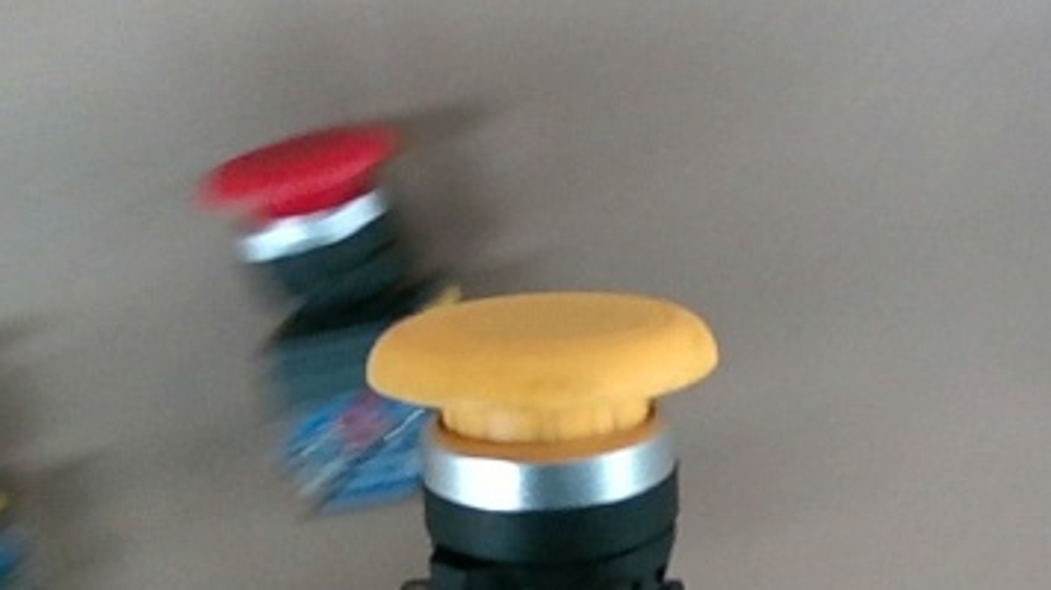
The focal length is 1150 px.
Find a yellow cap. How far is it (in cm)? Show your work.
Position in the image: (524, 370)
Edge pixels: (370, 367), (712, 367)
Apparent span = 712 - 370 = 342 px
Actual span ≈ 3.9 cm
Distance from the camera = focal length × actual span / apparent span = 1150 × 3.9 / 342 = 13.1 cm
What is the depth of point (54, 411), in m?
0.28
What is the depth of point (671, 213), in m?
0.27
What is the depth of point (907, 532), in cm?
29.3
